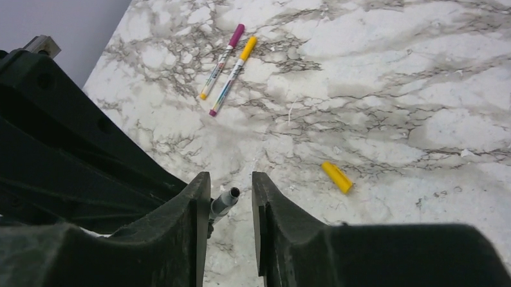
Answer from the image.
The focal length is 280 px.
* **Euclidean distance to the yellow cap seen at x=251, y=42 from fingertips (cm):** 33.9
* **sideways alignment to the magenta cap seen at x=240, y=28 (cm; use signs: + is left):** -0.3
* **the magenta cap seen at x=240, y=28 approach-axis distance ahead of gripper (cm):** 36.0
